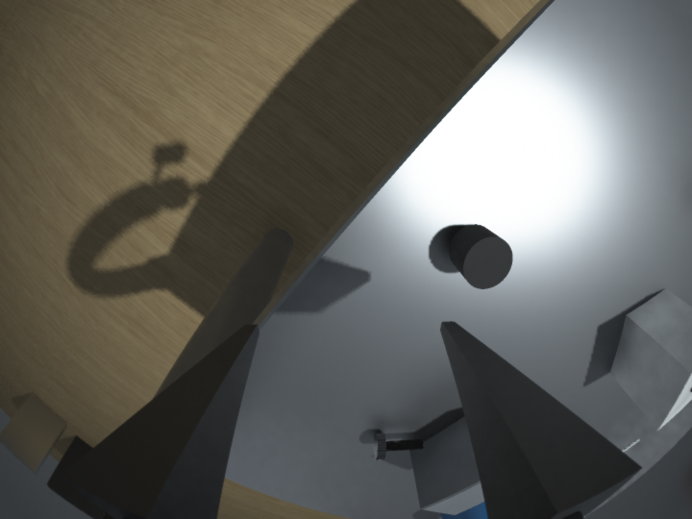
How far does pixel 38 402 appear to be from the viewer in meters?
1.233

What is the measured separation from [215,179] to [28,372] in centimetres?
220.4

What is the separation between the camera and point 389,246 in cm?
16.3

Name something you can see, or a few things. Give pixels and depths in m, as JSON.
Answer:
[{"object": "bolt", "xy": [397, 445], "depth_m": 0.216}, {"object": "block", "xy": [447, 471], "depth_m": 0.192}, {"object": "cap", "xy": [481, 256], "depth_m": 0.141}, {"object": "box", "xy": [654, 358], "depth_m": 0.151}]

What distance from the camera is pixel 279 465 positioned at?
0.828 ft

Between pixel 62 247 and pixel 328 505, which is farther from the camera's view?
pixel 62 247

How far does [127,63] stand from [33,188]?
2.266 feet

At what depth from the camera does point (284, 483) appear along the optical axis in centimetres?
27.1

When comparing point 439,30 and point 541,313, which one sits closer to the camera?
point 541,313

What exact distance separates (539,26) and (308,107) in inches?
26.02

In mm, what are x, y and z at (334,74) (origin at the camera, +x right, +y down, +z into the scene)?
(-28, -465, 654)

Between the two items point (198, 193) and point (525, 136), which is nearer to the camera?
point (525, 136)

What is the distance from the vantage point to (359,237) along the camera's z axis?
0.528 ft

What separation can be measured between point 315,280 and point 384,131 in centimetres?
65.1

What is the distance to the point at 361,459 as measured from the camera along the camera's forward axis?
247 mm

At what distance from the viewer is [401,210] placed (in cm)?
15.5

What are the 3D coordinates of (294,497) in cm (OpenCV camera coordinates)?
(-6.4, 29.7, 28.7)

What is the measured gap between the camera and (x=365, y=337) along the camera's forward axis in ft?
0.612
